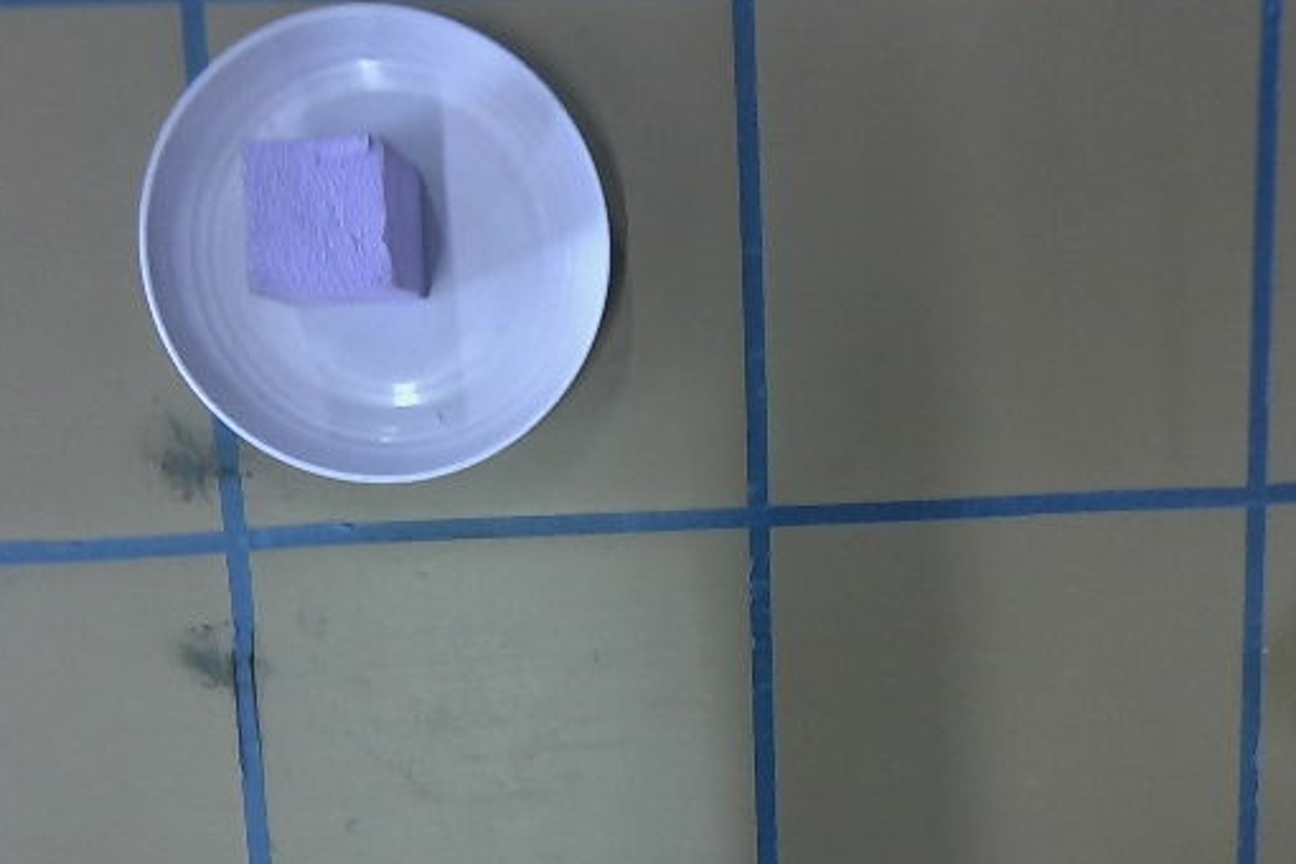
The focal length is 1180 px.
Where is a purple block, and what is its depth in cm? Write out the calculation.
Pixel: (336, 204)
Edges: (248, 222), (423, 216)
Apparent size = sqrt((423 - 248)^2 + (222 - 216)^2) = 175 px
Actual size: about 7.3 cm
Depth = focal length * actual size / apparent size = 1180 * 7.3 / 175 = 49.2 cm
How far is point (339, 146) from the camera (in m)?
0.458
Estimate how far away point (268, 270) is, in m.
0.462
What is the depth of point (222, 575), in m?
0.541
